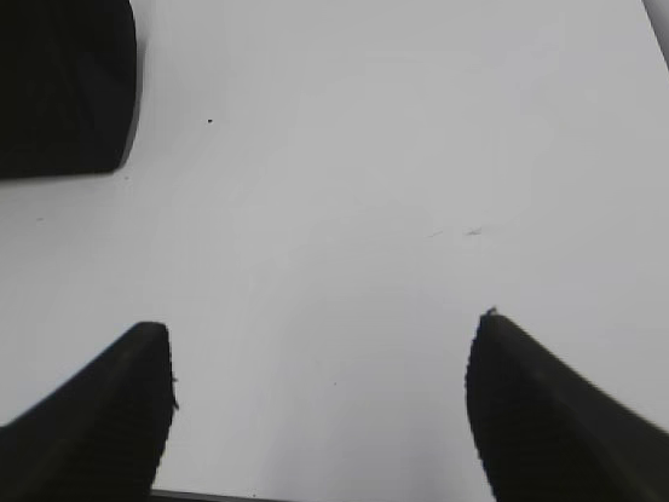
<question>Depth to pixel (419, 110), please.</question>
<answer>Around 45.4 cm</answer>
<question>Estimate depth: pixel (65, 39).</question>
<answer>Around 34.2 cm</answer>
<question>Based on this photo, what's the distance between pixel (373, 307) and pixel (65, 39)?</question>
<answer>Around 24.0 cm</answer>
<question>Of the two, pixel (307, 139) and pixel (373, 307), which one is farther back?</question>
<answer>Pixel (307, 139)</answer>
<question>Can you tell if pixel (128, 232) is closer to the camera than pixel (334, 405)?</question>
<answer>No</answer>
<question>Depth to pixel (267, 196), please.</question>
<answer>Around 40.8 cm</answer>
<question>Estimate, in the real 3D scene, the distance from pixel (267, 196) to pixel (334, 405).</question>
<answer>Around 15.1 cm</answer>
